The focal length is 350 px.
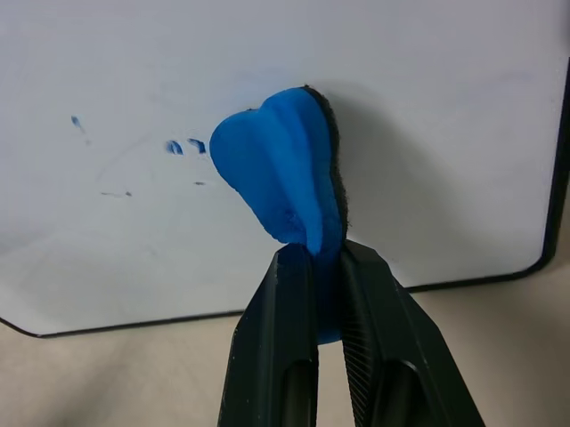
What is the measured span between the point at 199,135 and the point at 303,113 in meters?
0.038

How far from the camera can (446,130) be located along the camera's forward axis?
3.87 inches

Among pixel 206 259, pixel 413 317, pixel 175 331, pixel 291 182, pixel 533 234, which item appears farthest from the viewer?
pixel 175 331

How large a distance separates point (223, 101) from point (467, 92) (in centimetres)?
6.5

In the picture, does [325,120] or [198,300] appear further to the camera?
[198,300]

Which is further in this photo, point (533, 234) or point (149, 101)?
point (533, 234)

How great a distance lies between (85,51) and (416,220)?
113 mm

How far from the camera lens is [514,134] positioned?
9.8 centimetres

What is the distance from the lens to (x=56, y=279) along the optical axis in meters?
0.176

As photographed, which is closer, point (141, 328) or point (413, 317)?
point (413, 317)

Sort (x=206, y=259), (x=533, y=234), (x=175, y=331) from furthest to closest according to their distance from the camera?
(x=175, y=331) → (x=206, y=259) → (x=533, y=234)

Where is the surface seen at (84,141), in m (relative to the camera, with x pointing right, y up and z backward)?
(-0.064, 0.023, -0.113)

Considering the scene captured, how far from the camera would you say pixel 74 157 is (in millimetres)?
118

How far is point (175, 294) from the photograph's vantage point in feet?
0.577

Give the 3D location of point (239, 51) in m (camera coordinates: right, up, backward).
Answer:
(-0.010, 0.041, -0.089)

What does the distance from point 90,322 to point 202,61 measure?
18.2 centimetres

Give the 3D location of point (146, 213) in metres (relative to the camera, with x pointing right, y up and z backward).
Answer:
(-0.051, 0.000, -0.134)

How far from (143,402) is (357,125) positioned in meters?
0.173

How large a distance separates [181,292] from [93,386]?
83 mm

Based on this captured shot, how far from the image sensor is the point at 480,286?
0.143 meters

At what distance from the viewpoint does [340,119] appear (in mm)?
99

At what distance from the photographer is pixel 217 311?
0.185 m

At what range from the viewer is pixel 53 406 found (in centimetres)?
19.5
